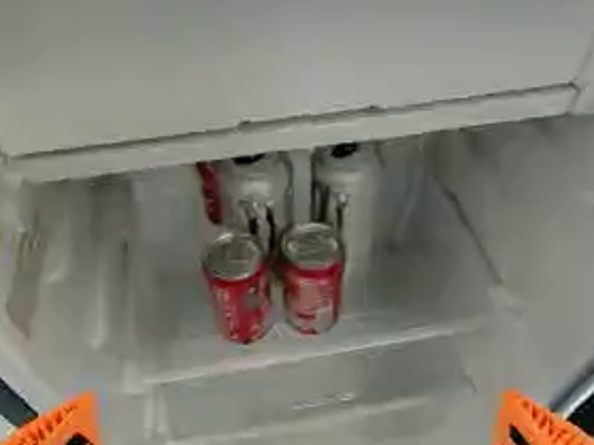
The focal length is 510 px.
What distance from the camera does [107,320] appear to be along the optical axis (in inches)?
16.89

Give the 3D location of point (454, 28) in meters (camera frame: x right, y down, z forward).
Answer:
(0.079, -0.095, 0.269)

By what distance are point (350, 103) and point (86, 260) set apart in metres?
0.252

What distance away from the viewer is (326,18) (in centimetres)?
24.7

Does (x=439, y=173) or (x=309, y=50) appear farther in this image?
(x=439, y=173)

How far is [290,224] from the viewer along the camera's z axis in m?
0.474

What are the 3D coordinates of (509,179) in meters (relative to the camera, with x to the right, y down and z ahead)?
(0.204, -0.039, 0.498)

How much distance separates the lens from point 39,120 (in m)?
0.254

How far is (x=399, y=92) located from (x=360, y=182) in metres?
0.152

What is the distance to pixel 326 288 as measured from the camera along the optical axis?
439 millimetres

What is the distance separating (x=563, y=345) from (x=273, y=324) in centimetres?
26.3

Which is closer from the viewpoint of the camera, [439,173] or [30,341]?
[30,341]

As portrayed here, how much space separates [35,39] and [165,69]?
5.4 centimetres

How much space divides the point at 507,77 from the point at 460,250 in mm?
328

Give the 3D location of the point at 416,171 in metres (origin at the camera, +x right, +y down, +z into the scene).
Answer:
(0.155, -0.064, 0.679)

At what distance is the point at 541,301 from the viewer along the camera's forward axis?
1.525 feet

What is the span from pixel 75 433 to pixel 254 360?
1.014 ft

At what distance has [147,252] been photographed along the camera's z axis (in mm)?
612

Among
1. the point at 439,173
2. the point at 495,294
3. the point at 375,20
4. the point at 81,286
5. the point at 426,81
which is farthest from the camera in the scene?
the point at 439,173

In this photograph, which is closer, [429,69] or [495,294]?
[429,69]

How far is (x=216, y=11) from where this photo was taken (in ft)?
0.764

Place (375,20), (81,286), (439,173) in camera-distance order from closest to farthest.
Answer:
(375,20)
(81,286)
(439,173)

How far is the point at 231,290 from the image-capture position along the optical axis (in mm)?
422
